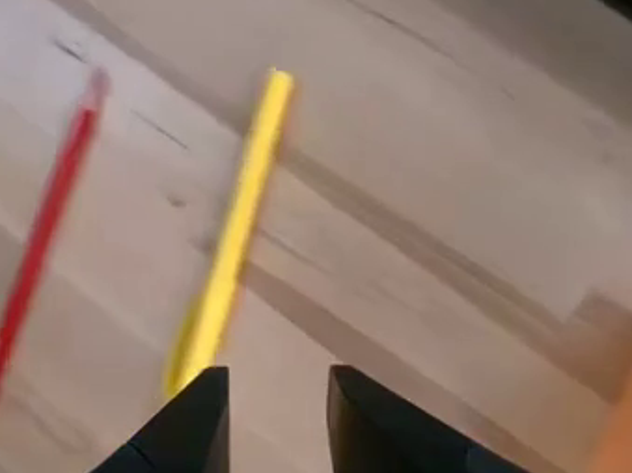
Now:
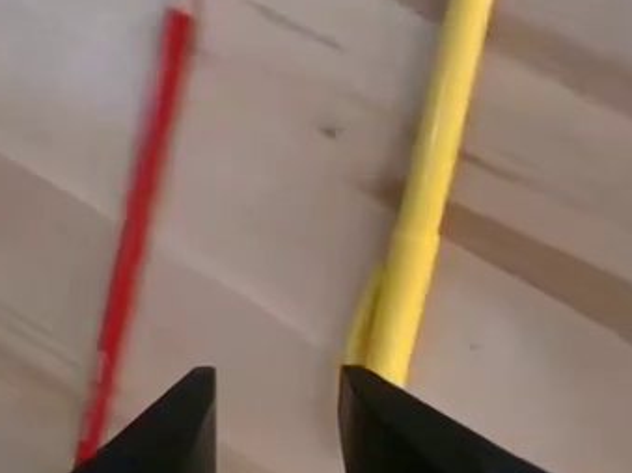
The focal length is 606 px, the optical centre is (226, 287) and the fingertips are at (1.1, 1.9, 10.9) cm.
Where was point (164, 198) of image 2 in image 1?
[61, 232]
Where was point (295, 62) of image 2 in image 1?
[159, 153]
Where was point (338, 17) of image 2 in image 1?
[189, 130]
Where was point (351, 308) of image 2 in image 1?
[178, 325]
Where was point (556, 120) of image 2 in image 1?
[314, 216]
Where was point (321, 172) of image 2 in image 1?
[169, 229]
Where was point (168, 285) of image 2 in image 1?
[54, 295]
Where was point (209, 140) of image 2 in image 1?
[97, 197]
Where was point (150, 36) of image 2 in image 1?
[64, 120]
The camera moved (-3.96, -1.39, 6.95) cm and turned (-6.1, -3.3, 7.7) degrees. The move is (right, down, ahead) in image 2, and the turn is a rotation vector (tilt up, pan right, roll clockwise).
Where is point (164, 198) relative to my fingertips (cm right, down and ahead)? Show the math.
In image 1: (61, 232)
Lens distortion: small
Without the rotation = (61, 232) rotated by (6.1, 3.3, -7.7) degrees = (86, 188)
Parallax in x = 86 − 164 = -78 px
Pixels from centre = 86 − 226 = -140 px
Depth = (focal length × move right − pixels from centre × move ahead) ÷ parallax = (606 × (-3.96) − (-140) × 6.95) ÷ (-78) = (-2399.76 − (-973)) ÷ (-78) = -1426.76 ÷ (-78) = 18.3 cm
Right of the camera = (x − centre x) × depth ÷ focal length = (164 − 226) × 18.3 ÷ 606 = -1.9 cm
Down from the camera = (y − centre y) × depth ÷ focal length = (198 − 287) × 18.3 ÷ 606 = -2.7 cm
Offset = (right, down, depth) − fingertips = (-1.9, -2.7, 18.3) − (1.1, 1.9, 10.9) = (-3.0, -4.6, 7.4) cm
If I closed now, would that point be between the fingertips? no
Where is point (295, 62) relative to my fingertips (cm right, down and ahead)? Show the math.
In image 1: (159, 153)
Lens distortion: small
Without the rotation = (159, 153) rotated by (6.1, 3.3, -7.7) degrees = (171, 93)
Parallax in x = 171 − 295 = -124 px
Pixels from centre = 171 − 226 = -55 px
Depth = (focal length × move right − pixels from centre × move ahead) ÷ parallax = (606 × (-3.96) − (-55) × 6.95) ÷ (-124) = (-2399.76 − (-382.25)) ÷ (-124) = -2017.51 ÷ (-124) = 16.3 cm
Right of the camera = (x − centre x) × depth ÷ focal length = (295 − 226) × 16.3 ÷ 606 = 1.9 cm
Down from the camera = (y − centre y) × depth ÷ focal length = (62 − 287) × 16.3 ÷ 606 = -6.1 cm
Offset = (right, down, depth) − fingertips = (1.9, -6.1, 16.3) − (1.1, 1.9, 10.9) = (0.8, -8.0, 5.4) cm
If I closed now, would that point be between the fingertips? no
